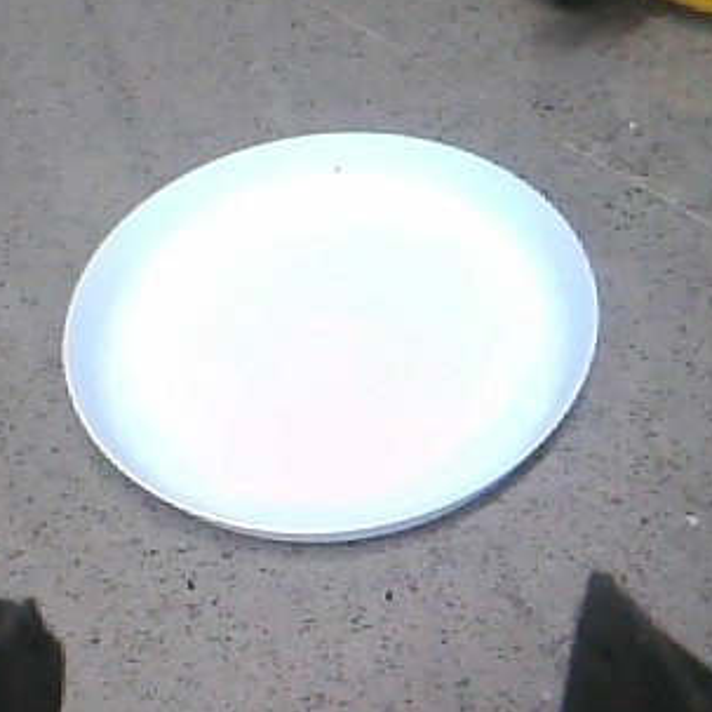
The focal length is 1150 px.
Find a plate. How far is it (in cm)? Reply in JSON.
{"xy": [334, 332], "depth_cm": 41.2}
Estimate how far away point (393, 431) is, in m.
0.381
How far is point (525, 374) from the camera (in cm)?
38.8
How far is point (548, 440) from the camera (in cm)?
37.7
